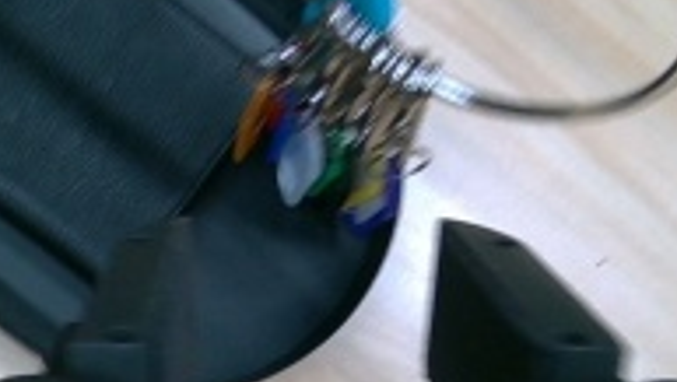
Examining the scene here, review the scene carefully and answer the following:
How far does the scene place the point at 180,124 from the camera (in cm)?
27.5

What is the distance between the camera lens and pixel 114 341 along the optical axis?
0.07m

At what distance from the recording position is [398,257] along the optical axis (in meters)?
0.29

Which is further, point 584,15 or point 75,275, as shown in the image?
point 584,15

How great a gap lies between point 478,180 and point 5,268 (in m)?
0.18

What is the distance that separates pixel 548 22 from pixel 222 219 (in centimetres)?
15.4

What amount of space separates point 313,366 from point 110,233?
0.285 ft

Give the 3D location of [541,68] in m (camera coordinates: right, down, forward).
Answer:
(0.079, -0.048, 0.317)

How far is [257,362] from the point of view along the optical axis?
0.870 ft

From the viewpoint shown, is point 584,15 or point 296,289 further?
point 584,15

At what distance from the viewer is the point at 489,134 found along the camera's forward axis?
306mm

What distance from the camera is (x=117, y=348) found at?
0.07 m

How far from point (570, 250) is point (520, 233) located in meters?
0.02

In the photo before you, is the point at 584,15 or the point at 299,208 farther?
the point at 584,15

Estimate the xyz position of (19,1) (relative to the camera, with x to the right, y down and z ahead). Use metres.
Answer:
(-0.116, -0.069, 0.270)

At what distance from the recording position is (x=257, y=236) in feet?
0.90

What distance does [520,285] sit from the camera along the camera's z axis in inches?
3.57

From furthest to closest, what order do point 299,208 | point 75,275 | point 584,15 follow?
1. point 584,15
2. point 299,208
3. point 75,275

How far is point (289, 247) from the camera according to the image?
276 mm

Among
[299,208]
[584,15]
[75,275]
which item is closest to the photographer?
[75,275]

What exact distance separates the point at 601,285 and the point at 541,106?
0.07 meters

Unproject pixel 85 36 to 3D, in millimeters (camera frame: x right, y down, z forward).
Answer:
(-92, -56, 273)

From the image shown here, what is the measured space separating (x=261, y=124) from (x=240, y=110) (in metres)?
0.01
